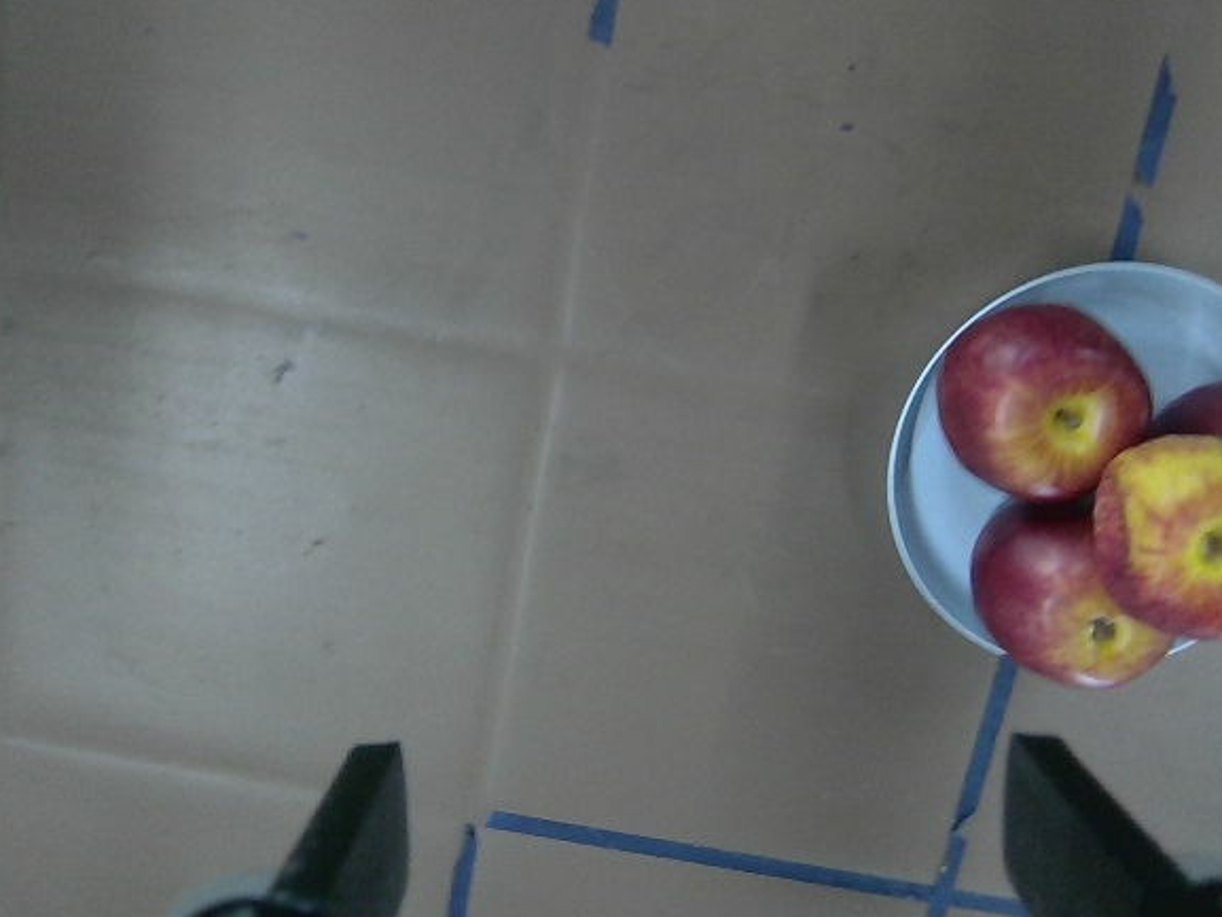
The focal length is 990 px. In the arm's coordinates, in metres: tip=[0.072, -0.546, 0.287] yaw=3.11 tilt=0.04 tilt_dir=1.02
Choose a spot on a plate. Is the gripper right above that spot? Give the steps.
Plate: at (1189, 333)
Where the gripper would land: (667, 444)
Offset right in the image ≈ 0.227 m
Offset up in the image ≈ 0.045 m
Image right, in the arm's axes = (cos(yaw), sin(yaw)) = (cos(3.11), sin(3.11)) = (-1.000, 0.032)
Image up, in the arm's axes = (-sin(yaw), cos(yaw)) = (-0.032, -1.000)
Move = offset right × image right + offset up × image up = 0.227 × (-1.000, 0.032) + 0.045 × (-0.032, -1.000) = (-0.228, -0.038) m
New position = tip + move = (0.072, -0.546) + (-0.228, -0.038) = (-0.156, -0.584) m
Distance to move = √((-0.228)² + (-0.038)²) = 0.231 m
Lined up (within 0.02 m)? 0.231 ≥ 0.02, so no
